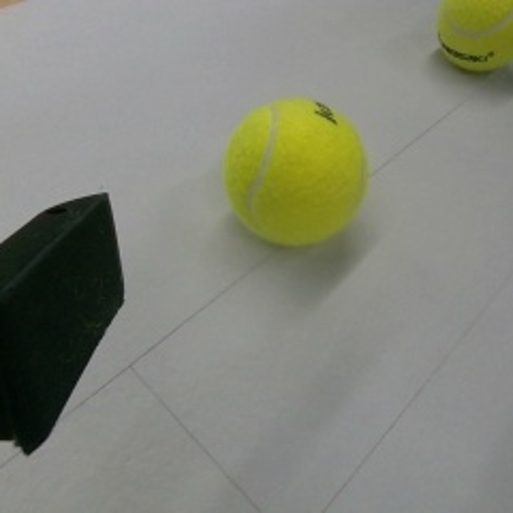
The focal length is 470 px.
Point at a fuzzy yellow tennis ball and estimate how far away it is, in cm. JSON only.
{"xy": [296, 163], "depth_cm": 18.4}
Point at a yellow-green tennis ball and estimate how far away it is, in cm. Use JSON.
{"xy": [488, 26], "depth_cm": 29.6}
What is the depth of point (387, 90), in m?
0.317
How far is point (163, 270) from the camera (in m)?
0.217
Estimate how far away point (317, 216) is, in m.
0.193
